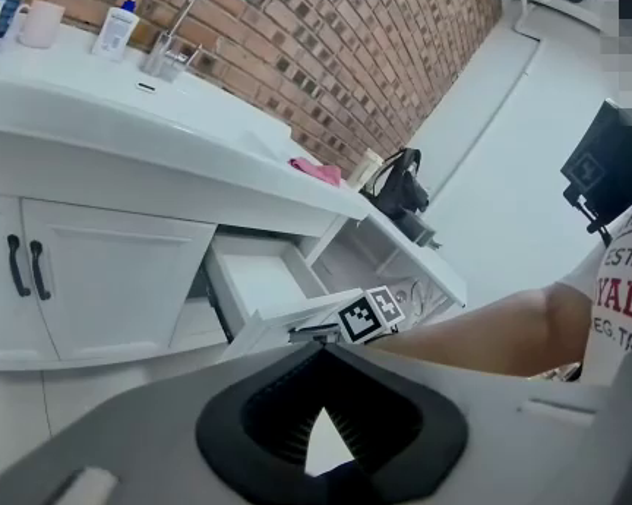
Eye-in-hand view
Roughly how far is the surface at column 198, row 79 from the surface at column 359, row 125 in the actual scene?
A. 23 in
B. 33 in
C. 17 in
B. 33 in
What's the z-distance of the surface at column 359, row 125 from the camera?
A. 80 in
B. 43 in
B. 43 in
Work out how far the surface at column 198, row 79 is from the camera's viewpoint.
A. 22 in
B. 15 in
A. 22 in
